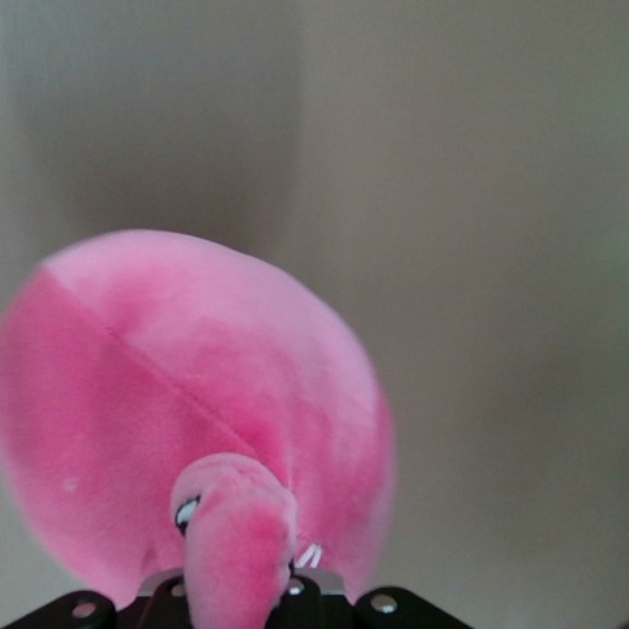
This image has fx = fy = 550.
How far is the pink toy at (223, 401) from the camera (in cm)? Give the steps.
Real span ≈ 13.1 cm
Endpoints: (81, 579), (310, 294)
Apparent span = sqrt((310 - 81)^2 + (579 - 294)^2) = 366 px
Depth = focal length * real span / apparent span = 550 * 13.1 / 366 = 19.7 cm
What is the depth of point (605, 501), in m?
0.698
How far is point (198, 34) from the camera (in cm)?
32.1
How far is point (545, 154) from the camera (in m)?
0.444
